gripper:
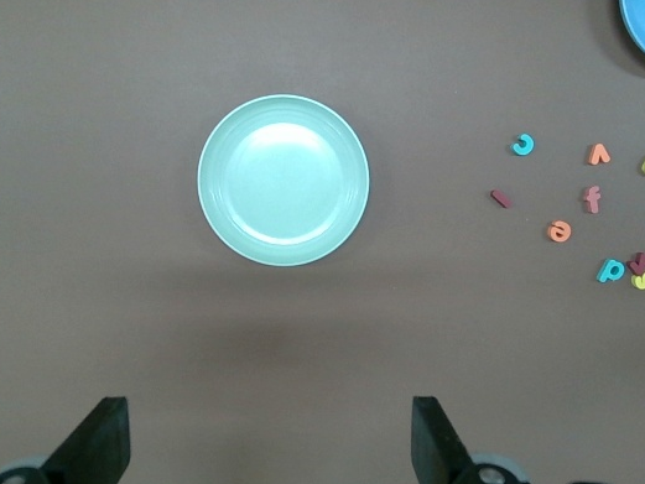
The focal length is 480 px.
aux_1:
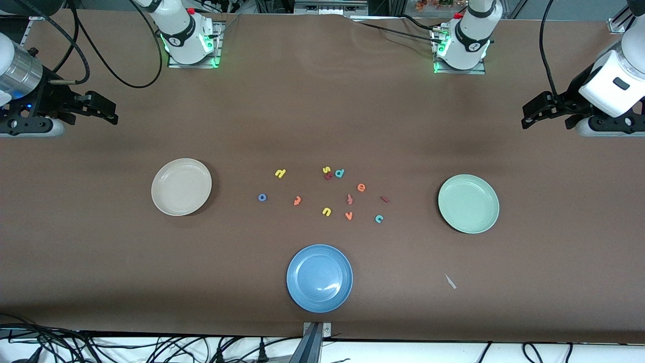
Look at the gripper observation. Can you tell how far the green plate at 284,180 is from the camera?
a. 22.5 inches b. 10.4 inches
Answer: a.
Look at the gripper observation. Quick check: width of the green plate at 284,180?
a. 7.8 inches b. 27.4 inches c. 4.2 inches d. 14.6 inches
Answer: a.
